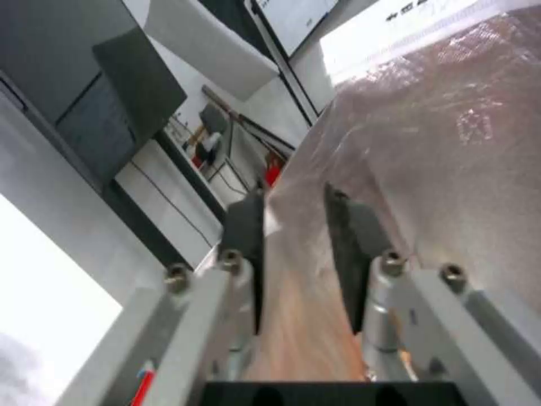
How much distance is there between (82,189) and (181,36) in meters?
0.92

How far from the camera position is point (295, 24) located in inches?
96.15

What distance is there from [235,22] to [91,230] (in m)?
1.15

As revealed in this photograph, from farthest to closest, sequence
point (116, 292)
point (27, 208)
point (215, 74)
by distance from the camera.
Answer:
point (215, 74) → point (116, 292) → point (27, 208)

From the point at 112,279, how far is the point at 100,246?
3.18 inches

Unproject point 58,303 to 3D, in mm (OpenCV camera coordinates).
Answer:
(-563, 200, 719)

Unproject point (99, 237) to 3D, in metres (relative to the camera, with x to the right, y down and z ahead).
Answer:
(-0.496, 0.075, 0.786)

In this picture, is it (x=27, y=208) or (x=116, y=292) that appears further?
(x=116, y=292)

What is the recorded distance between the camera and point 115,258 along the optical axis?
804 mm

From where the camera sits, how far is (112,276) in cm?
76.8

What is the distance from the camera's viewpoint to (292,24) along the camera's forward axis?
8.011 feet

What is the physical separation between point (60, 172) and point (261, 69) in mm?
1096

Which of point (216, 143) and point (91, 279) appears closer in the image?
point (91, 279)

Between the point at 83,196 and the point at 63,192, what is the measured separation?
5.4cm

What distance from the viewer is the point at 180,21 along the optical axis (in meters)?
1.36

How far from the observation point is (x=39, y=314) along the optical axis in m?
0.73

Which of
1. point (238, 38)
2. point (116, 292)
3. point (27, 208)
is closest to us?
point (27, 208)

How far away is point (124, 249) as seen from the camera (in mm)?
845

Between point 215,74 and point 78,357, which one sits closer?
point 78,357

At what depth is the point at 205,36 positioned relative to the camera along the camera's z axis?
1.40 meters

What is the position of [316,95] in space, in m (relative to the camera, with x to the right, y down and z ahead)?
(0.466, -0.828, 2.813)

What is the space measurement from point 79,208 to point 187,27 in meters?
0.92

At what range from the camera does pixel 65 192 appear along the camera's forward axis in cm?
75.1
